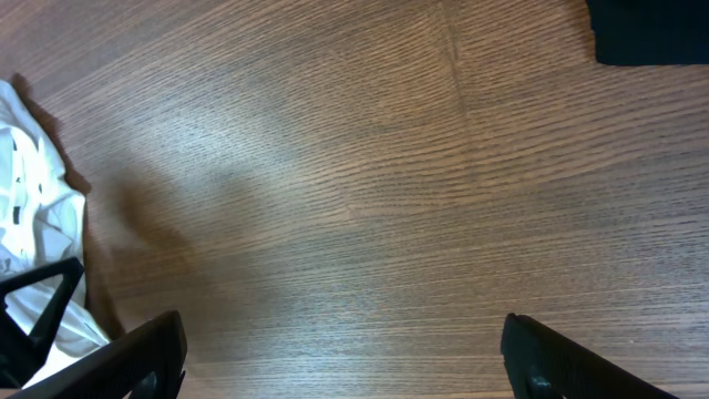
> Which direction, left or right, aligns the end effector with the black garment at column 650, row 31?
In the photo, the black garment at column 650, row 31 is found to the right of the gripper.
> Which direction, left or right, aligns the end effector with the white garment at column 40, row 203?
In the photo, the white garment at column 40, row 203 is found to the left of the gripper.
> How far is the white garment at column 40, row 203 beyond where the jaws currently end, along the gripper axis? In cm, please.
Along the tool axis, the white garment at column 40, row 203 sits beyond the tool tip by 19.8cm.
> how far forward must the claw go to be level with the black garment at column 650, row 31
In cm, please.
The approach-axis offset between the TCP and the black garment at column 650, row 31 is 9.7cm.
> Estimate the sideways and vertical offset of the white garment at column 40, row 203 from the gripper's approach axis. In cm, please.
The in-plane displacement from the gripper axis to the white garment at column 40, row 203 amounts to 26.4cm to the left and 5.7cm down.
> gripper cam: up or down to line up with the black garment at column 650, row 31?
Seen from the hand camera, aiming at the black garment at column 650, row 31 calls for a shift up.
